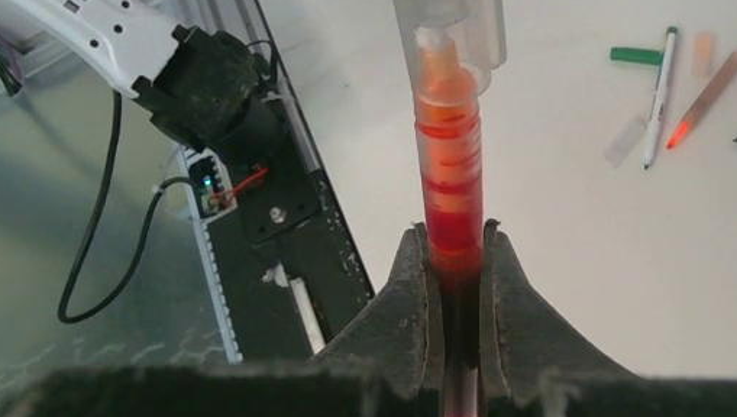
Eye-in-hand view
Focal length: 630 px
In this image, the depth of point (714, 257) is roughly 420 millimeters.
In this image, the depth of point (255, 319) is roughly 544 millimeters.
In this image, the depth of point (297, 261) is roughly 550 millimeters.
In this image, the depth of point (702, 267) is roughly 421 millimeters.
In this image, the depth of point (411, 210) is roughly 531 millimeters.
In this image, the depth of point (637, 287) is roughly 435 millimeters.
